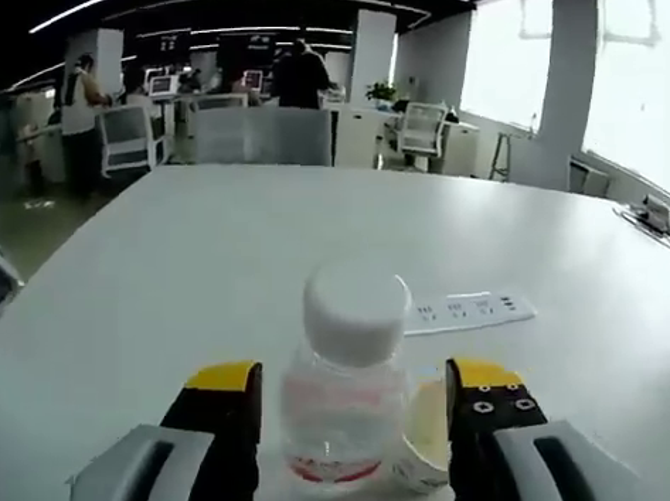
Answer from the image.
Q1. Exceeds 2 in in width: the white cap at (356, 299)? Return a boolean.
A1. false

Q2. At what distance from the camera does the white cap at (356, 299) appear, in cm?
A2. 8.2 cm

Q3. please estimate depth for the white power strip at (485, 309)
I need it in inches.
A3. 13.8 in

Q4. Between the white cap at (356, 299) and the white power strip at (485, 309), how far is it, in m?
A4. 0.326 m

